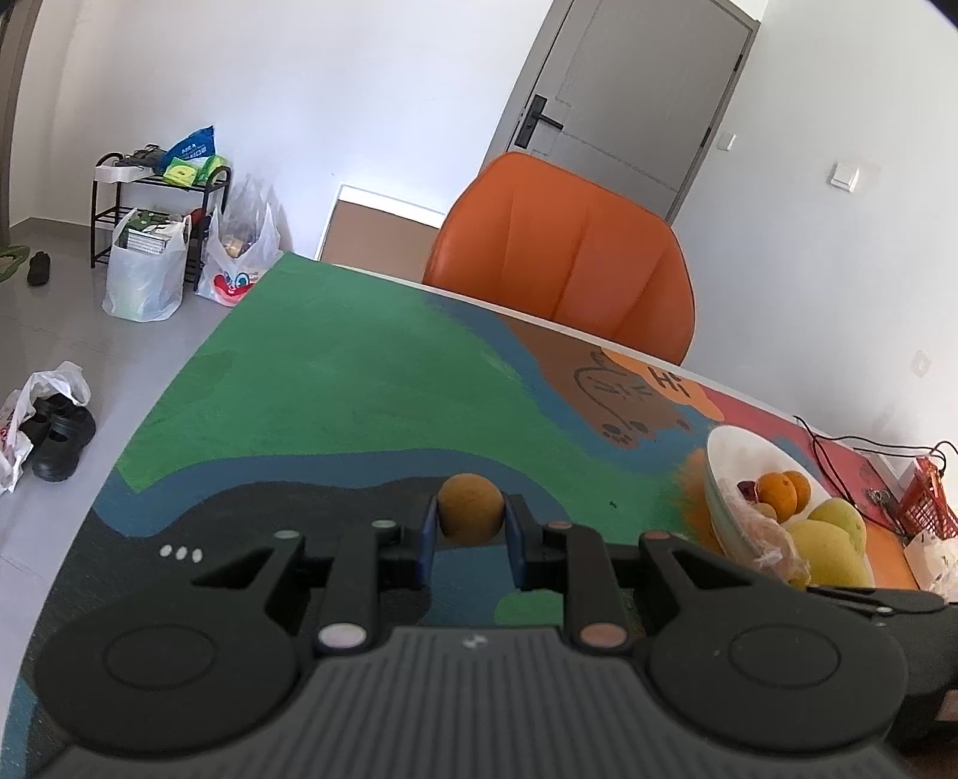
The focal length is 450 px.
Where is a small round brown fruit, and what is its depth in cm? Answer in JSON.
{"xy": [470, 501], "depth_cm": 13.2}
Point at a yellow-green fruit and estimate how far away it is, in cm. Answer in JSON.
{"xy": [823, 545], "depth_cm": 20.2}
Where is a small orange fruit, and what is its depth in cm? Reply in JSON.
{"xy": [773, 488], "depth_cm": 28.6}
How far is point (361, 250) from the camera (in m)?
1.643
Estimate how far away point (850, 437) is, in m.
0.782
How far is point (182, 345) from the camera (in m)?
1.263
